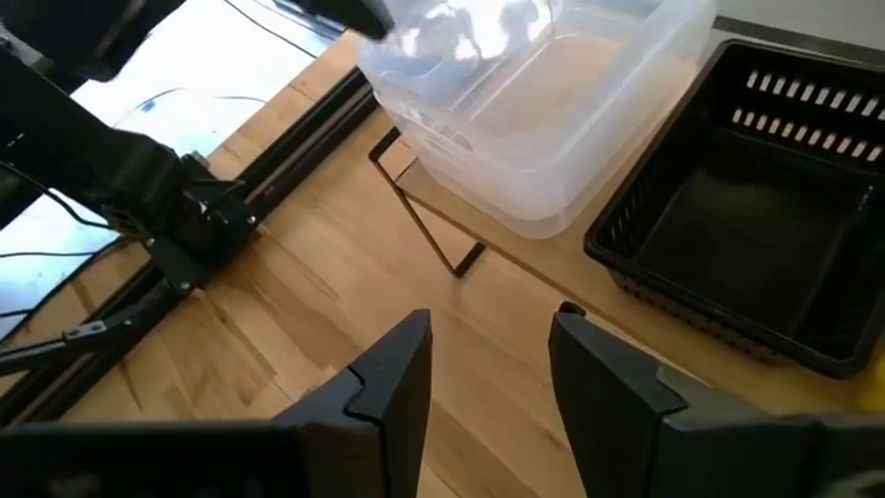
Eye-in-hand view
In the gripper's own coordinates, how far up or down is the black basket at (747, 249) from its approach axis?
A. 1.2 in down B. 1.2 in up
A.
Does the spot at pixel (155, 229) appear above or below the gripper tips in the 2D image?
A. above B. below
A.
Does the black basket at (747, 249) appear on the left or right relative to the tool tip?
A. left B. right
B.
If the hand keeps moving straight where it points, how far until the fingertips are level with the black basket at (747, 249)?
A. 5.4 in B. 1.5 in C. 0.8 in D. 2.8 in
A.
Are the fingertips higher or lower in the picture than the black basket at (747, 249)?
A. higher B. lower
B.
